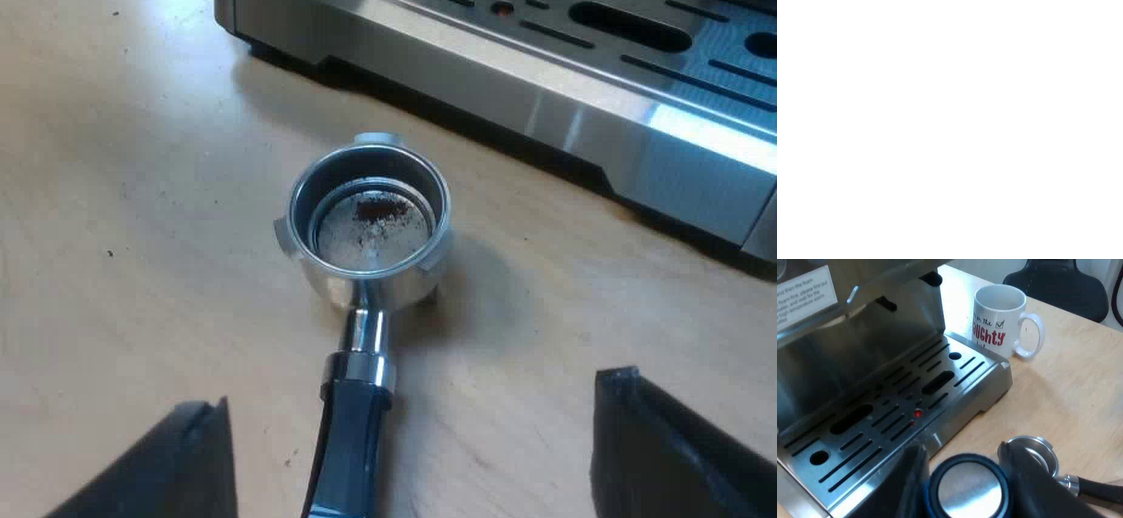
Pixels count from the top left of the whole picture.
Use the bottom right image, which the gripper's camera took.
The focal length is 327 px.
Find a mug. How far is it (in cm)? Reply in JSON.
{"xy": [1001, 321], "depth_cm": 49.2}
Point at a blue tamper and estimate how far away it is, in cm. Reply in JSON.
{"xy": [969, 491], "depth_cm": 9.3}
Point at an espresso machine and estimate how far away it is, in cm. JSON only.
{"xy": [885, 421], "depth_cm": 38.0}
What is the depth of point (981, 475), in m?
0.095
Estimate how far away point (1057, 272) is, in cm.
109.4
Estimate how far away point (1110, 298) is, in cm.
137.5
